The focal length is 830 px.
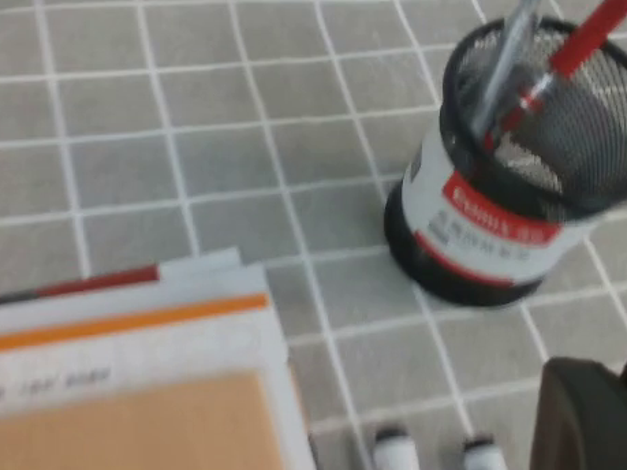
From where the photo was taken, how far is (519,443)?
36.5cm

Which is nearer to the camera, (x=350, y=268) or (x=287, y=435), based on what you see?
(x=287, y=435)

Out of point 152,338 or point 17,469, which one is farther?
point 152,338

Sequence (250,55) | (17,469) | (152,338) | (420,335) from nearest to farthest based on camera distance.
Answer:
(17,469) → (152,338) → (420,335) → (250,55)

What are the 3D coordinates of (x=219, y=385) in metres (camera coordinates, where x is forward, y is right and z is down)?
(0.324, -0.037, 0.059)

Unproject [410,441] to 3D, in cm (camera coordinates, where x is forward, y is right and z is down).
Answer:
(34.6, 4.0, 8.6)

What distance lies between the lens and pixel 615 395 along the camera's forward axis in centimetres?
10.2

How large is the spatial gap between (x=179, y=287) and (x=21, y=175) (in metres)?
0.099

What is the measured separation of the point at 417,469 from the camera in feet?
1.119

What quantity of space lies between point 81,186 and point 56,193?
0.012 meters

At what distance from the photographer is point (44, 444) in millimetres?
298

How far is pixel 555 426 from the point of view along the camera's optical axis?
10.8cm

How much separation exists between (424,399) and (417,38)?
0.741 ft

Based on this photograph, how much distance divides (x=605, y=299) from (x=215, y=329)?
0.198 metres

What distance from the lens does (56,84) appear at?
0.430 meters

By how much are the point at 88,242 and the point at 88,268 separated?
0.014 metres

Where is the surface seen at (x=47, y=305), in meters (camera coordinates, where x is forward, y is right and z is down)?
(0.351, -0.113, 0.030)

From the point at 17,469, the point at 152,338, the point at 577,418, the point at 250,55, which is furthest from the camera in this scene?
the point at 250,55

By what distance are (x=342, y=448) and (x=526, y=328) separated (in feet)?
0.361

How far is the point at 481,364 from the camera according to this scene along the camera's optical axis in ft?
1.257

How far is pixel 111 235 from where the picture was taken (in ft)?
1.275

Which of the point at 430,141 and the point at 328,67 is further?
the point at 328,67

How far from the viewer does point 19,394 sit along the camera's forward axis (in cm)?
30.9
